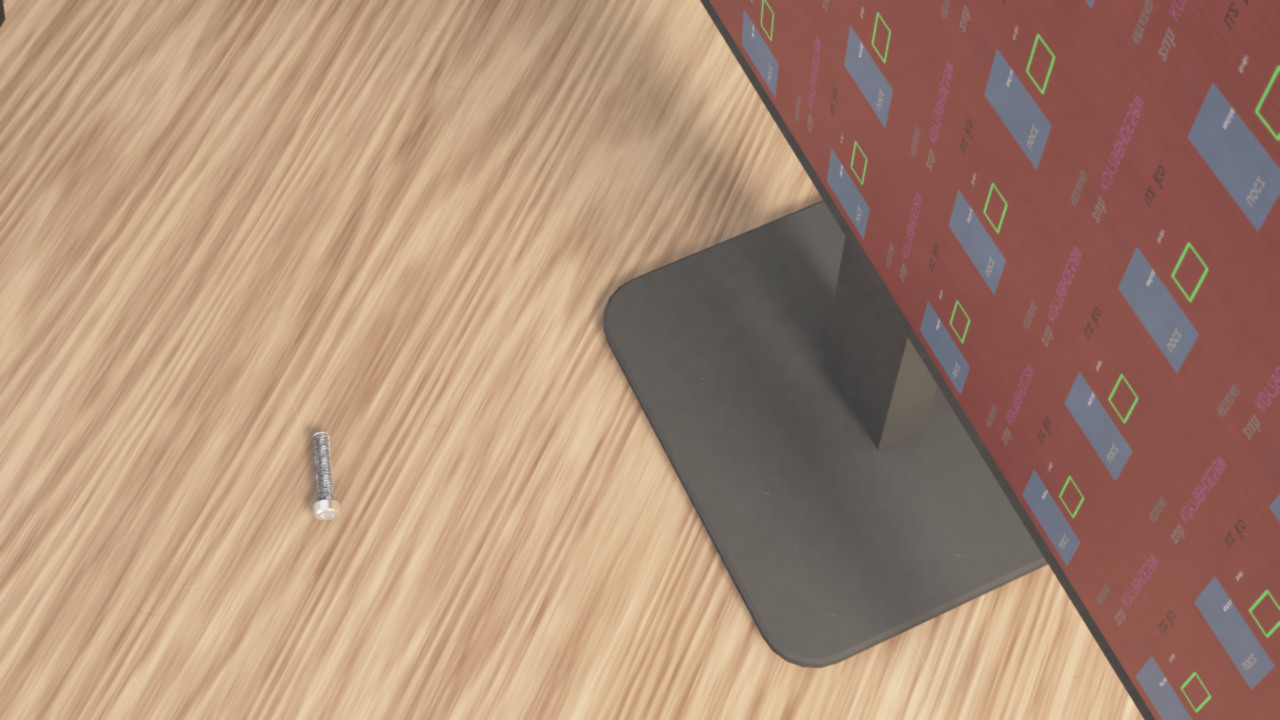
Which sits further from the lens, the spot at pixel 903,499 or the monitor at 1035,310?
The spot at pixel 903,499

Compute the depth of the spot at pixel 1061,191 in camera coordinates. Roughly is fine.
About 53 centimetres

i need the depth for the spot at pixel 771,516
Roughly is fine.
About 83 centimetres

Tell me the distance from the viewpoint to the spot at pixel 386,271. Roughly is fine.
About 90 centimetres

How far from the bolt at 324,479 is the monitor at 1035,310? Roughly is fine.
About 39 centimetres

